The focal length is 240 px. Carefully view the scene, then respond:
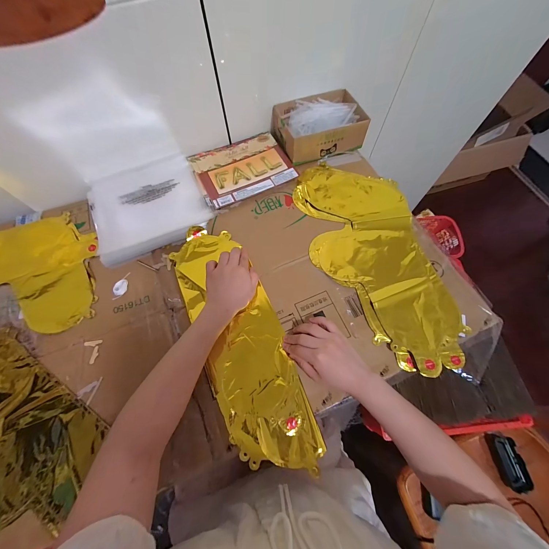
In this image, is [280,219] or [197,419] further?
[280,219]

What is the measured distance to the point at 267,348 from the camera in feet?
1.333

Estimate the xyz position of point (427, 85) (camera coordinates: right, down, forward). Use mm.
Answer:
(633, -779, 1003)

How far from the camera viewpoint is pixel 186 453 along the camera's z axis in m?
0.355

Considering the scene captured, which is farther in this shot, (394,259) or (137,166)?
(137,166)

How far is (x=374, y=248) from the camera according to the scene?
0.480m

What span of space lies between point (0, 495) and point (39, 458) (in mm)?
55

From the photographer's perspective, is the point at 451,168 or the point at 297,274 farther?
the point at 451,168

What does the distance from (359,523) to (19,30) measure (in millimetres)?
749

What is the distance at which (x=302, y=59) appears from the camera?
1.908ft

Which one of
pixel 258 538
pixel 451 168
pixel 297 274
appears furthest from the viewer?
pixel 451 168

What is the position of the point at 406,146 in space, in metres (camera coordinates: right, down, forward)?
(0.644, -0.628, 1.187)

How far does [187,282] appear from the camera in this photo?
0.450 meters

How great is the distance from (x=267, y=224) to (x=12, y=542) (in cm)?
59.1

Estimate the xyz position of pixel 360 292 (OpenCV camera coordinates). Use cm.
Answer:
(15.7, 3.4, 44.2)

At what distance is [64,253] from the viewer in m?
0.476

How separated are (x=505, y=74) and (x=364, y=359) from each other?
1093 millimetres

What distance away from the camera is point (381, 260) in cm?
46.6

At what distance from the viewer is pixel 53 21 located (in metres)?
0.336

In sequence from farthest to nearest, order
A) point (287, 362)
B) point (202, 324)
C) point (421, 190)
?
point (421, 190) > point (287, 362) > point (202, 324)

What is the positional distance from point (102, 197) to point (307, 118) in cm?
47.8

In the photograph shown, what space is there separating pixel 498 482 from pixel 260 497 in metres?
0.681

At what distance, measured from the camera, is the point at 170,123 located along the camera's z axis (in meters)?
0.557
